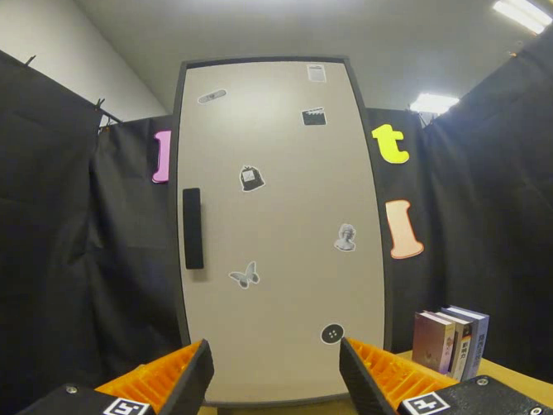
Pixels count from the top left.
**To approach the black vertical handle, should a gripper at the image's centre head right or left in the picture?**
Left.

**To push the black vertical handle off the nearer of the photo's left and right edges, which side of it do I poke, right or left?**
Right.

